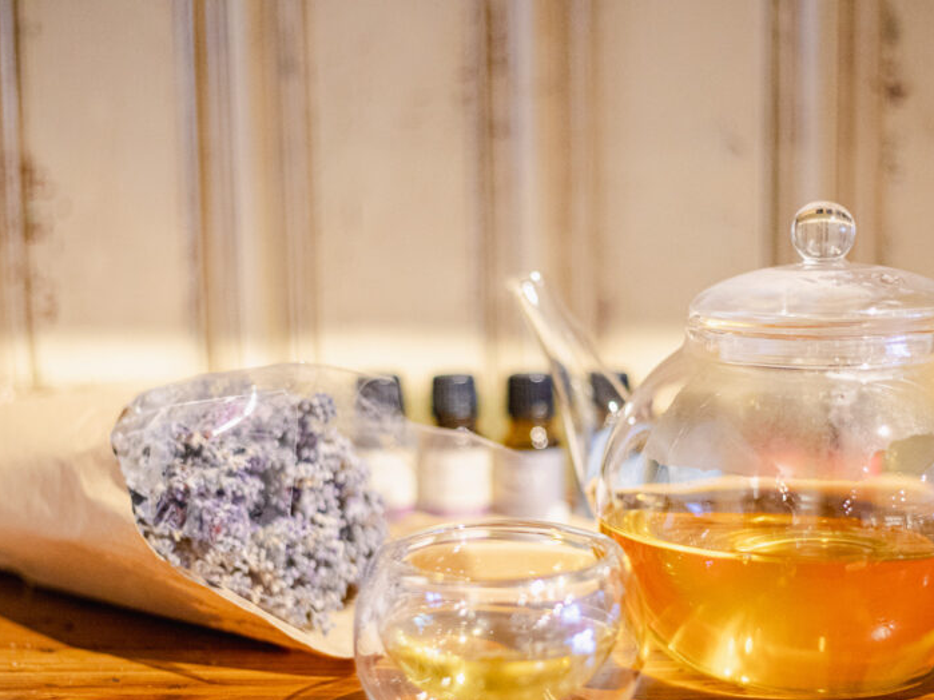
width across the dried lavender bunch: 8.4 centimeters.
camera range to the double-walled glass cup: 40.4 centimeters.
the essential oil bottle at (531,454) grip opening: 3.0 centimeters.
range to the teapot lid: 43.2 centimeters.
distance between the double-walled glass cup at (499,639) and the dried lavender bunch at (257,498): 13.0 centimeters.
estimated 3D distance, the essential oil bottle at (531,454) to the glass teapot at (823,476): 24.8 centimeters.
